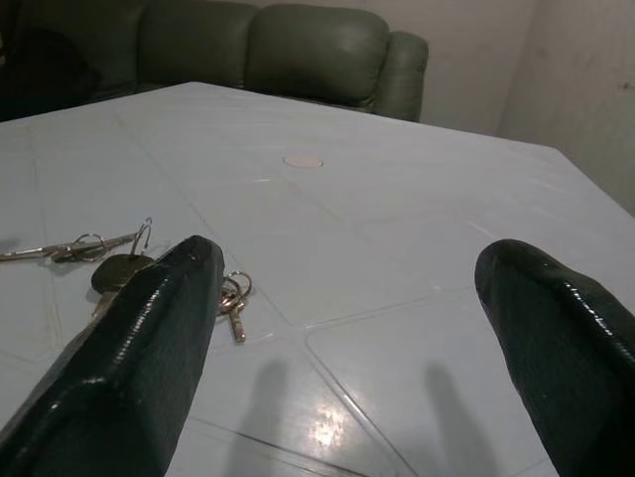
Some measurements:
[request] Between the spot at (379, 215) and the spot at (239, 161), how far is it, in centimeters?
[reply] 18.8 cm
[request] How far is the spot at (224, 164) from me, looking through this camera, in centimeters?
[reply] 46.1 cm
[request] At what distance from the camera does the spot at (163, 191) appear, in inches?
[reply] 14.9 in
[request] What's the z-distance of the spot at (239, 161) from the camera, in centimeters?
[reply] 47.8 cm
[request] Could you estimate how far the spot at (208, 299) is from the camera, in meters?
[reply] 0.089 m
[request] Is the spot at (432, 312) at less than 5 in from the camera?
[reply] no
